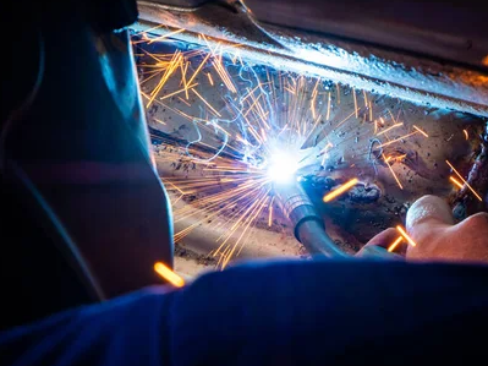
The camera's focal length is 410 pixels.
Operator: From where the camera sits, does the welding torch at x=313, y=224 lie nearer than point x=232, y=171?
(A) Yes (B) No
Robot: (A)
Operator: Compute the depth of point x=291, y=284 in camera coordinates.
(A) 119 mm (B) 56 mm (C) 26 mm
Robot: (A)
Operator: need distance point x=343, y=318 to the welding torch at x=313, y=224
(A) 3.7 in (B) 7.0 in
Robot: (B)
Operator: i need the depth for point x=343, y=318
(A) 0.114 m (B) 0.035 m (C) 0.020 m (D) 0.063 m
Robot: (A)
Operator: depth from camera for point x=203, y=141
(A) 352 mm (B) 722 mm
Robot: (A)
